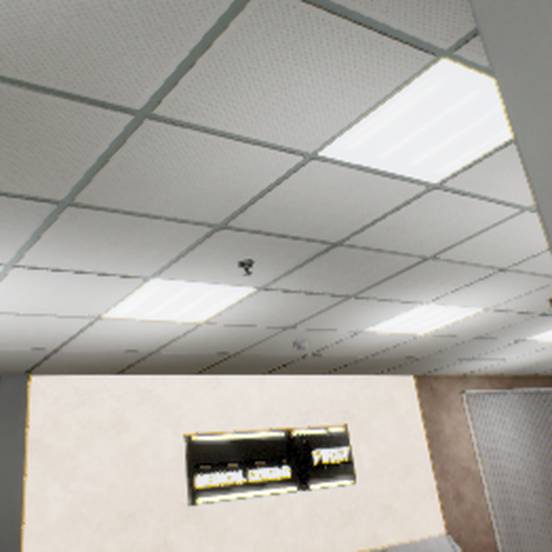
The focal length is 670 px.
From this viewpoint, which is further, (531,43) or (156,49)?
(156,49)

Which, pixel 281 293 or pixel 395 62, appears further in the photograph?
pixel 281 293

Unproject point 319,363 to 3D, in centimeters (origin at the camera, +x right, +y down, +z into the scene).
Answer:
(59, 105, 895)

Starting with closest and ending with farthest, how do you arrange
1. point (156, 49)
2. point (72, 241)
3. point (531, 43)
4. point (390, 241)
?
point (531, 43)
point (156, 49)
point (72, 241)
point (390, 241)

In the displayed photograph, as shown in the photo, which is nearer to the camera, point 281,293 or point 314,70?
point 314,70

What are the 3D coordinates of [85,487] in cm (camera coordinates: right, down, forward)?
(-193, 209, 748)

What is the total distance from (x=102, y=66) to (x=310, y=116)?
3.45 feet

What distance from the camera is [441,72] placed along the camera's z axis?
9.95 feet

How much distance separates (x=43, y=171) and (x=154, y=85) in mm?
940

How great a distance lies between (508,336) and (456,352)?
0.85 m

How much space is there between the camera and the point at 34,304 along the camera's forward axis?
540 centimetres

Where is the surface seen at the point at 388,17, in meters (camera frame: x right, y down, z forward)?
(0.47, -1.07, 2.62)

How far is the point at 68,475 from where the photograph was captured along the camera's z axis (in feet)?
24.3

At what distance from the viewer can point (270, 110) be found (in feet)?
10.4

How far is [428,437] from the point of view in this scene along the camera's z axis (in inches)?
413

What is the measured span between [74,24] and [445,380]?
9746 mm

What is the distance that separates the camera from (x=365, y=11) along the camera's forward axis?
257 cm

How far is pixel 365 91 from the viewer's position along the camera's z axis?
3.11 meters

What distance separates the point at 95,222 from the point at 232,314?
7.99ft

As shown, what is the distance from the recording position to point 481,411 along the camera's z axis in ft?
36.8

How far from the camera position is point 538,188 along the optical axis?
1.32m

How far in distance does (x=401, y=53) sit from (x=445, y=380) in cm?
900

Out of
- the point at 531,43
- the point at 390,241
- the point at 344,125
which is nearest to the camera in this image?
the point at 531,43
